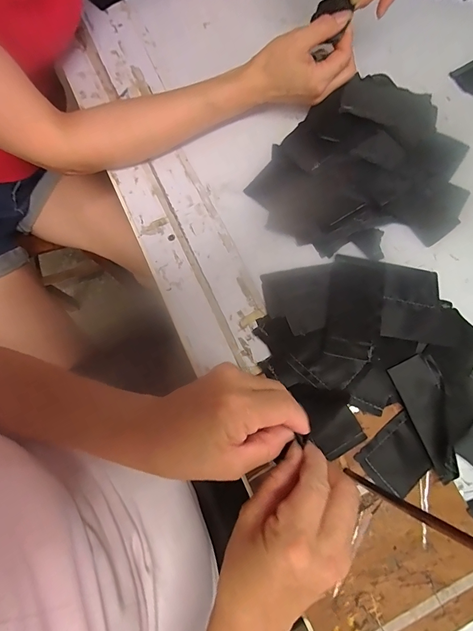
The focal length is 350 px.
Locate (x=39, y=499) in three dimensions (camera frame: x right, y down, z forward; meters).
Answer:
(-0.122, 0.114, 0.230)

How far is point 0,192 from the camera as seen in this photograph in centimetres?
59.5

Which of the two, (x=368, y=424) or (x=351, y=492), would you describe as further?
(x=368, y=424)

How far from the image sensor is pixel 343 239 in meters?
0.396

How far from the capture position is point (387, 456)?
34.0cm

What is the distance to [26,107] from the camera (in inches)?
13.27

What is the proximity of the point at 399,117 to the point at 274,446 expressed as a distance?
16.21 inches

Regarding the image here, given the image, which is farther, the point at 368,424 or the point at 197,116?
the point at 197,116

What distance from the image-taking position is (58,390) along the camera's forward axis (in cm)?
26.3

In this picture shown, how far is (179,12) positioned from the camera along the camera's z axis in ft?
1.615

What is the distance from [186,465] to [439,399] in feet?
0.871

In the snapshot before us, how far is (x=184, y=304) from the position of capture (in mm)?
396

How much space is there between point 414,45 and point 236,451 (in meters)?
0.570

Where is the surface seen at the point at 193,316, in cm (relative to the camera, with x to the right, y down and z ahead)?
(-4.7, 0.1, 39.3)

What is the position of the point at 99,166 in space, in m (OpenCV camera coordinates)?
(-0.158, -0.173, 0.412)

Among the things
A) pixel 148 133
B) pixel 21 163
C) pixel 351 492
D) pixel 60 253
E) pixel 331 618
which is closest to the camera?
pixel 351 492

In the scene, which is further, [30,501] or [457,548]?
[457,548]

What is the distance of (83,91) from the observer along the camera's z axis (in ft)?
1.541

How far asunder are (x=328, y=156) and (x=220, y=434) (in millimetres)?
336

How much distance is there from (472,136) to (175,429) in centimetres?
50.1

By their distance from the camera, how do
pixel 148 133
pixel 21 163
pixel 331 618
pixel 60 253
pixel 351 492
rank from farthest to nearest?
1. pixel 60 253
2. pixel 21 163
3. pixel 148 133
4. pixel 331 618
5. pixel 351 492

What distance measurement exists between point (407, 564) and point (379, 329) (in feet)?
0.705

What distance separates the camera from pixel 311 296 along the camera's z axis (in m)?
0.382
